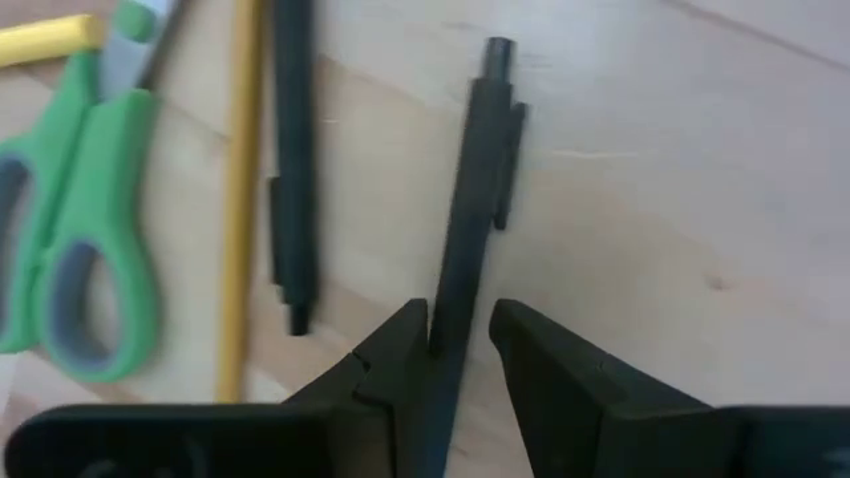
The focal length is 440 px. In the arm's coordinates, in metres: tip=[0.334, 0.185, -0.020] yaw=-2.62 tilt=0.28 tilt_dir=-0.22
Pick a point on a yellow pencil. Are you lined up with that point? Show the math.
Yellow pencil: pixel (239, 199)
Going straight down, the gripper lands at: (467, 315)
Error right in the image ~ -0.062 m
Error up in the image ~ 0.028 m
Image right, in the arm's axes = (cos(yaw), sin(yaw)) = (cos(-2.62), sin(-2.62)) = (-0.867, -0.498)
Image up, in the arm's axes = (-sin(yaw), cos(yaw)) = (0.498, -0.867)
Move = error right * image right + error up * image up = -0.062 * (-0.867, -0.498) + 0.028 * (0.498, -0.867) = (0.068, 0.007) m
Target = tip + move = (0.334, 0.185) + (0.068, 0.007) = (0.402, 0.192) m
Length of the move = sqrt(0.068**2 + 0.007**2) = 0.068 m
Lined up (within 0.02 m)? 0.068 >= 0.02, so no
